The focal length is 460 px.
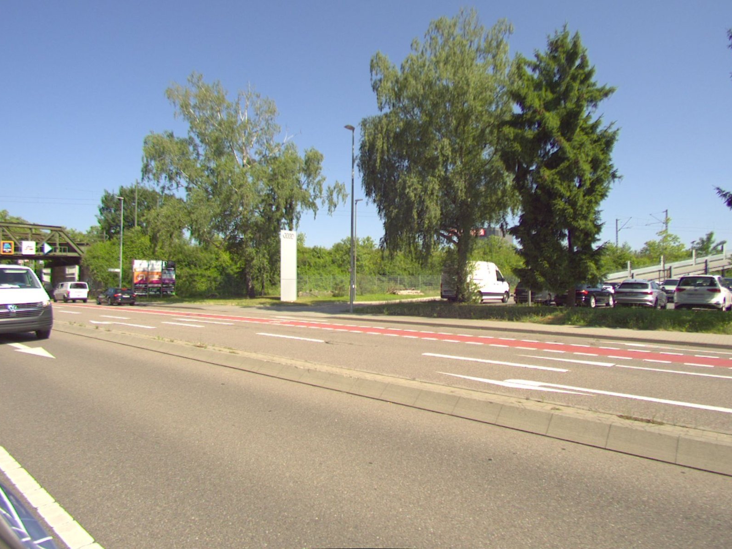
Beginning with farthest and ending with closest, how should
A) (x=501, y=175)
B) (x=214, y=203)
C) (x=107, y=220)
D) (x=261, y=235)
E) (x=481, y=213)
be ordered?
(x=107, y=220)
(x=261, y=235)
(x=214, y=203)
(x=481, y=213)
(x=501, y=175)

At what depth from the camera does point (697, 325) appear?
51.1 ft

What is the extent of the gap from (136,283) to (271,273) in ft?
55.8

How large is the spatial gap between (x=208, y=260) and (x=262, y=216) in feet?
64.3

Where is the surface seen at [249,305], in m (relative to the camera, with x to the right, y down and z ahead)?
(-8.56, 2.23, 33.54)

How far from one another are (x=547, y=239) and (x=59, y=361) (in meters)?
17.2

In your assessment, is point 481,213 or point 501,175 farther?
point 481,213

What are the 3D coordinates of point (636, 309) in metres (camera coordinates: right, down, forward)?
(11.55, 1.46, 19.46)

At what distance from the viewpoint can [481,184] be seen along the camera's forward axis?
22027 millimetres

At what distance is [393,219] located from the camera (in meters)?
22.4

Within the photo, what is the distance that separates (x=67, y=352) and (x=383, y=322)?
43.5 ft

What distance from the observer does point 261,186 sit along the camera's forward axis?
3656 cm

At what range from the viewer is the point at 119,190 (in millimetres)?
70646

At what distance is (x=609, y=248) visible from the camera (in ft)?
59.5

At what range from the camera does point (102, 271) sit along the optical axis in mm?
51082

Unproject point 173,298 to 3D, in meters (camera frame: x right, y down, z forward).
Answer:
(-19.63, 2.32, 46.72)

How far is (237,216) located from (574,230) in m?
28.8

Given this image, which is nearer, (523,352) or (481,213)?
(523,352)

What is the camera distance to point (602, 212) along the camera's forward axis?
18.6 m

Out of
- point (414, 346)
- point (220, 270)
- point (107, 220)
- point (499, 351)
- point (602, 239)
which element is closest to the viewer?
point (499, 351)

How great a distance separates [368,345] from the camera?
1109cm

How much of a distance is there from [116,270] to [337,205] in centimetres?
2910

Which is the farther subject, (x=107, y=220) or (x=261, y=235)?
(x=107, y=220)
